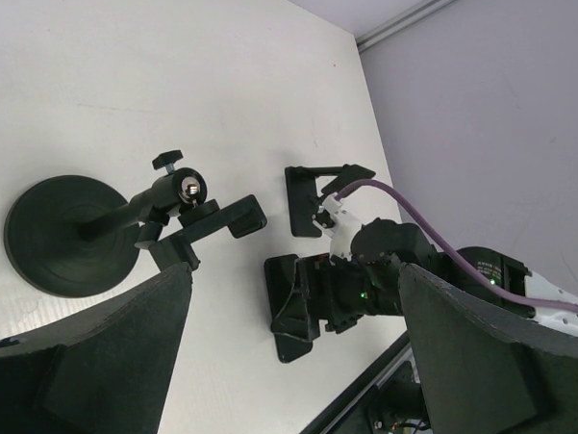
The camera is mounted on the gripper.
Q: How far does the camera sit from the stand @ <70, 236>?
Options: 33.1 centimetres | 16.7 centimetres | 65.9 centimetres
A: 33.1 centimetres
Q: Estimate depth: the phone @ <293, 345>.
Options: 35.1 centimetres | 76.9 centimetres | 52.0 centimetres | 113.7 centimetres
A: 52.0 centimetres
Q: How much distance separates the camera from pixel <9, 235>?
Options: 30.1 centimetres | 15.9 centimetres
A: 30.1 centimetres
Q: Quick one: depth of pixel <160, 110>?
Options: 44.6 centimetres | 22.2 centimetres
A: 44.6 centimetres
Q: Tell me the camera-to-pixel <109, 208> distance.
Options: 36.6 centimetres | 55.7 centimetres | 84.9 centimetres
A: 36.6 centimetres
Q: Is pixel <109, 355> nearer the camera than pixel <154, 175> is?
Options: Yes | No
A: Yes
